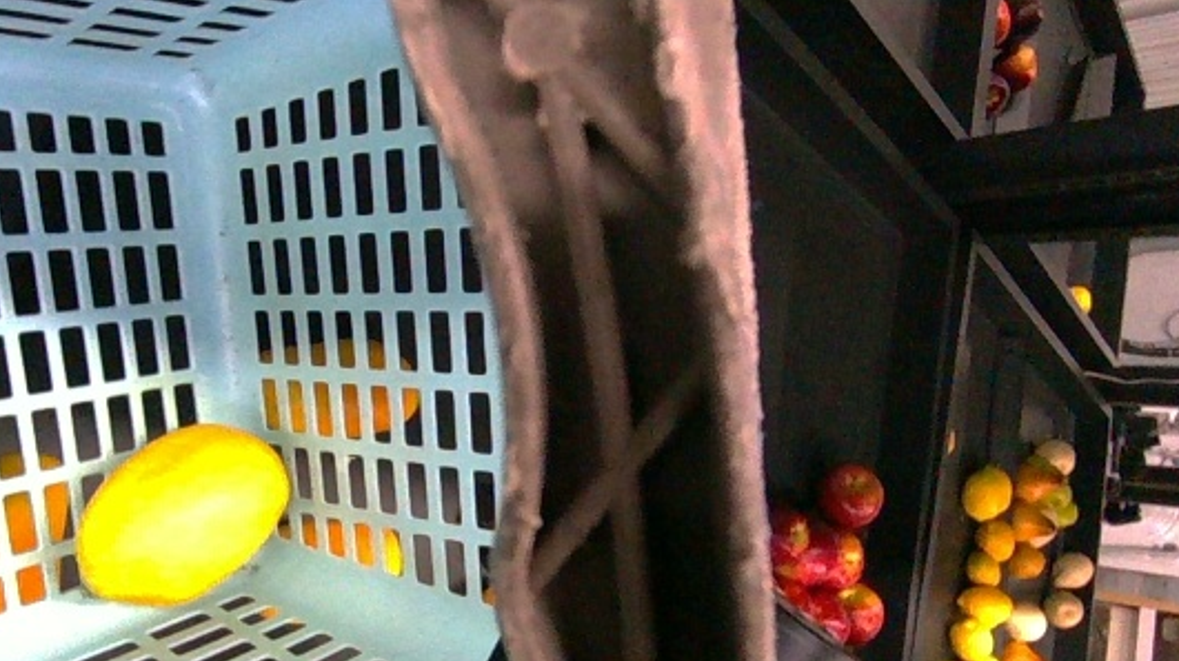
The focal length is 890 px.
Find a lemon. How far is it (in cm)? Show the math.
Position in the image: (187, 515)
Opposite edges: (84, 587), (272, 446)
Span in the image = √((272 − 84)² + (587 − 446)²) = 235 px
True span ≈ 8.1 cm
Distance = focal length × true span / span in the image = 890 × 8.1 / 235 = 30.7 cm
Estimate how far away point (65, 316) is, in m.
0.299
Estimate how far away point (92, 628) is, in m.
0.319
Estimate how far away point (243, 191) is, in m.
0.325
